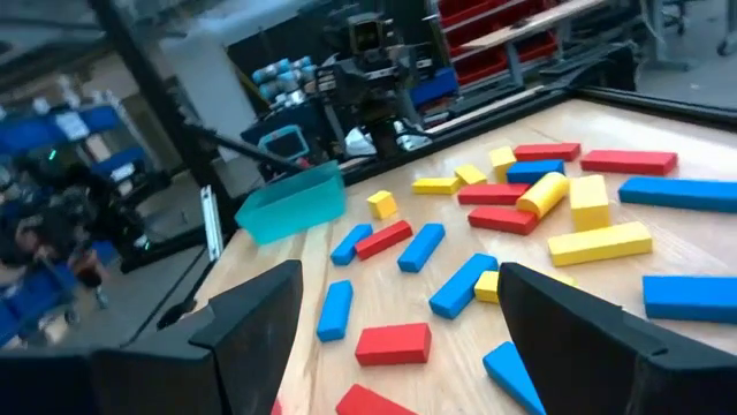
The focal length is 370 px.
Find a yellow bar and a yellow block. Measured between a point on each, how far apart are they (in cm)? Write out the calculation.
Yellow bar: pixel (541, 197), depth ≈ 39.9 cm
Yellow block: pixel (623, 240), depth ≈ 31.1 cm
Difference in the image plane ≈ 4.8 cm
Depth difference = 39.9 - 31.1 = 8.8 cm
Straight-line distance = √(difference in the image plane² + depth difference²) = √(4.8² + 8.8²) = 10.0 cm
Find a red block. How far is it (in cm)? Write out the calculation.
Pixel: (393, 345)
Opposite edges: (357, 346), (429, 342)
Size in the image = √((429 - 357)² + (346 - 342)²) = 72 px
Actual size ≈ 6.3 cm
Distance from the camera = focal length × actual size / size in the image = 370 × 6.3 / 72 = 32.4 cm
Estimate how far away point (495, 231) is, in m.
0.421
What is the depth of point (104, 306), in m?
3.097
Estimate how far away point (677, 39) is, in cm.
359.4
